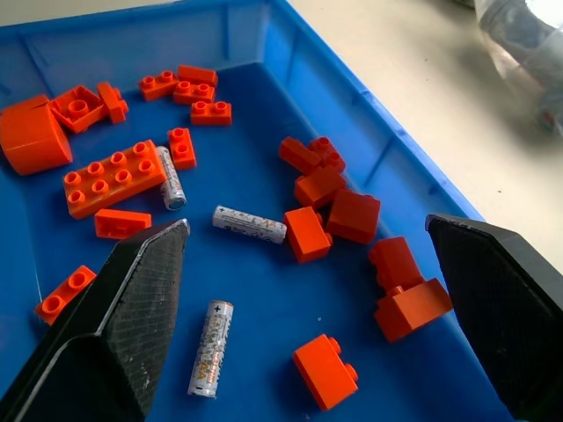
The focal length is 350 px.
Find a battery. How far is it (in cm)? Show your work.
Pixel: (227, 219)
Edge pixels: (213, 214), (285, 235)
Size in the image = sqrt((285 - 213)**2 + (235 - 214)**2) = 75 px
Real size ~ 4.5 cm
Distance from the camera = focal length * real size / size in the image = 350 * 4.5 / 75 = 21.0 cm
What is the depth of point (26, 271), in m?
0.179
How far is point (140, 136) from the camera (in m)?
0.255
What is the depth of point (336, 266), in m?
0.206
